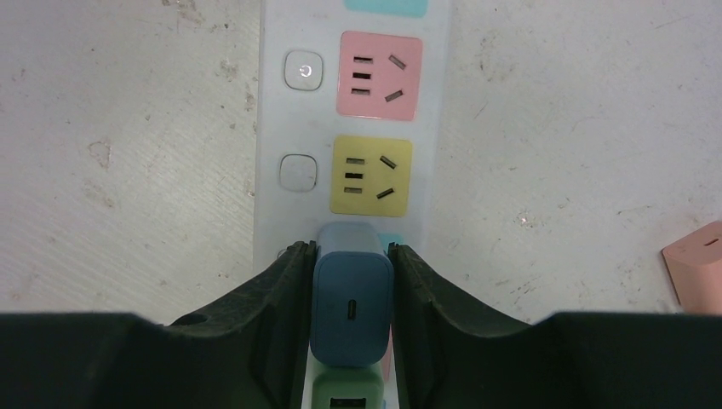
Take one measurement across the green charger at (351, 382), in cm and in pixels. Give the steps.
Real size ≈ 2.5 cm
Edge pixels: (312, 382), (383, 382)
Size in the image = 383 − 312 = 71 px
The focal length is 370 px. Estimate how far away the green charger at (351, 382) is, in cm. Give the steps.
Depth = focal length × real size / size in the image = 370 × 2.5 / 71 = 13.0 cm
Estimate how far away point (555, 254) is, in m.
0.211
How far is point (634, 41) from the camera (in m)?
0.192
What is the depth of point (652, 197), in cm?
21.0
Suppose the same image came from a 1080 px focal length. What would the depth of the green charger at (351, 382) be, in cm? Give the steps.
Depth = focal length × real size / size in the image = 1080 × 2.5 / 71 = 38.0 cm
